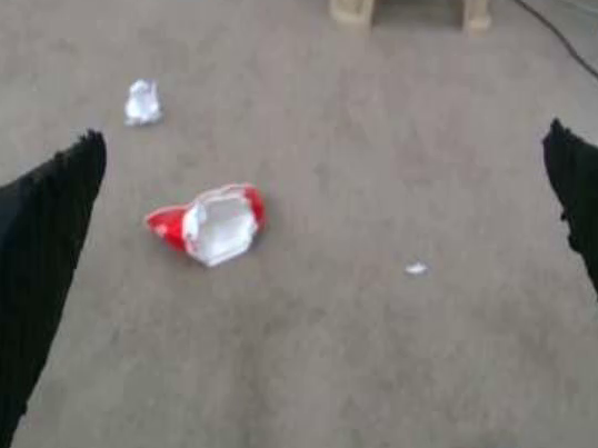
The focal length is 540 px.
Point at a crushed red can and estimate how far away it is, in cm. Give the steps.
Position in the image: (215, 229)
Edges: (169, 244), (263, 208)
Size in the image = √((263 − 169)² + (244 − 208)²) = 101 px
Physical size ≈ 13.3 cm
Depth = focal length × physical size / size in the image = 540 × 13.3 / 101 = 71.1 cm
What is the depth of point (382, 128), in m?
0.972
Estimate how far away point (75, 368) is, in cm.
62.4
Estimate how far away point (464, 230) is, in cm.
81.0
